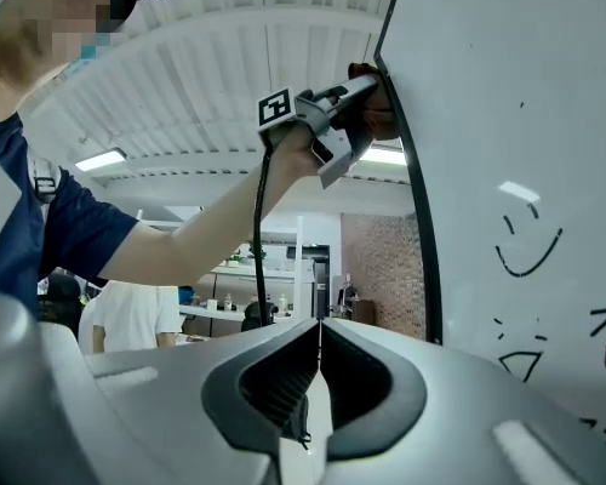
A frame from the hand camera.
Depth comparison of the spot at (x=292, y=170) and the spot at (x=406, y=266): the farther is the spot at (x=406, y=266).
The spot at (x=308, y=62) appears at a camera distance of 106.2 cm.
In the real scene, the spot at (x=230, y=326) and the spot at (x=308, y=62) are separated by 344.4 cm, point to point.
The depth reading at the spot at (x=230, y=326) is 277.8 cm.
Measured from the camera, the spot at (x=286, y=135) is 25.0 cm away.
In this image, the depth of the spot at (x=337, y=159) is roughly 22.8 cm.
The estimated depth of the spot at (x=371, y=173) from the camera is 230.1 cm.
